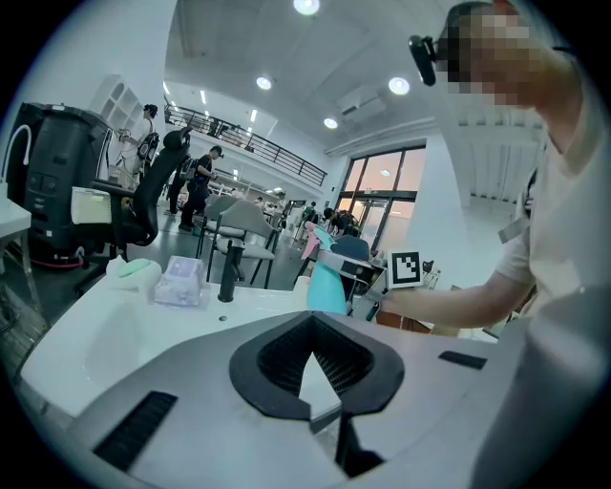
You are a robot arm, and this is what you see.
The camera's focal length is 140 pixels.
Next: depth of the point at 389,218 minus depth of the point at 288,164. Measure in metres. Approximately -1.72 m.
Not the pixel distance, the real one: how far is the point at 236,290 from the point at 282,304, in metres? Approximately 0.16 m.
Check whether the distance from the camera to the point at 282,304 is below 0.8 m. Yes.
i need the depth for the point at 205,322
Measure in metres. Approximately 0.27 m.
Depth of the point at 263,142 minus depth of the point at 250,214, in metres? Approximately 3.95 m.
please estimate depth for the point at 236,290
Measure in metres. Approximately 0.43 m.
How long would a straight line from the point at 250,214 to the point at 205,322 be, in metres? Approximately 1.12 m.
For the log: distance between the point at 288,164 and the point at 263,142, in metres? Approximately 1.42 m.
